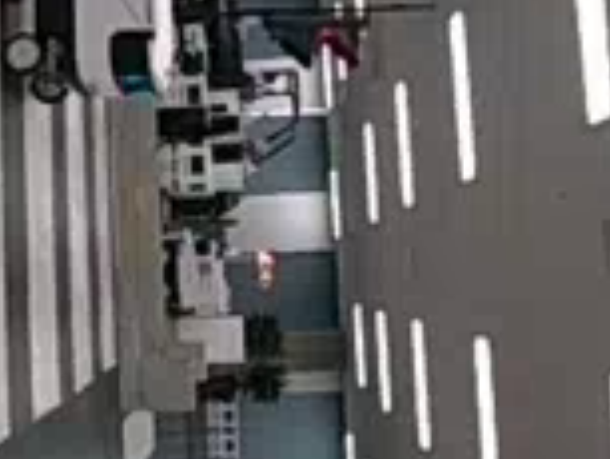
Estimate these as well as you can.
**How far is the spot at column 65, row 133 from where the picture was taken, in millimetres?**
Somewhere near 4751 millimetres.

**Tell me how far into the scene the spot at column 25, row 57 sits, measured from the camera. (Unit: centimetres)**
I'd estimate 353.6 centimetres.

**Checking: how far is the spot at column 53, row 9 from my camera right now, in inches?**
142.5 inches or so.

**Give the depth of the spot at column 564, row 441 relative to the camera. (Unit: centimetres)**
Maybe 500.2 centimetres.

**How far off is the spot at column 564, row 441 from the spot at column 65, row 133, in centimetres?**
Best guess: 322.3 centimetres.

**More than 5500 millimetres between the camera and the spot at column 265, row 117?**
yes

